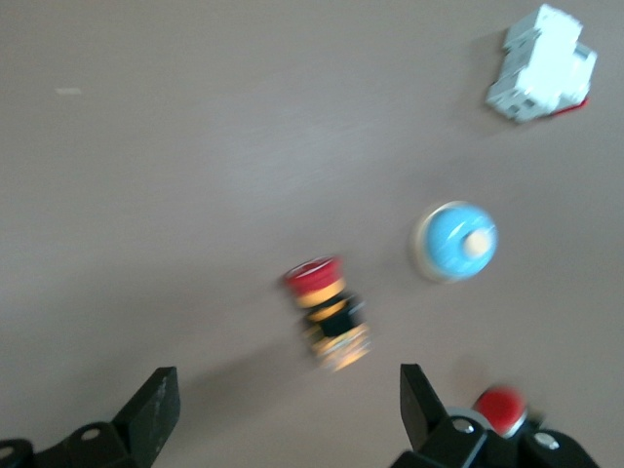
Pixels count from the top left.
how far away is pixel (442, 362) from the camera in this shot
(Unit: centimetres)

The camera is 32.6 centimetres from pixel (442, 362).

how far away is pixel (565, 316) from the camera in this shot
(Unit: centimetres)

The camera is 35.9 centimetres from pixel (565, 316).

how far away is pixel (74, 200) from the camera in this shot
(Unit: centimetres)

The camera is 25.2 centimetres from pixel (74, 200).

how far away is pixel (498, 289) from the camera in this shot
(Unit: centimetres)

The camera is 33.9 centimetres from pixel (498, 289).

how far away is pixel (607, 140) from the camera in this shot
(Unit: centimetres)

The camera is 36.7 centimetres from pixel (607, 140).

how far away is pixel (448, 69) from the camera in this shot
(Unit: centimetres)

The camera is 32.2 centimetres from pixel (448, 69).

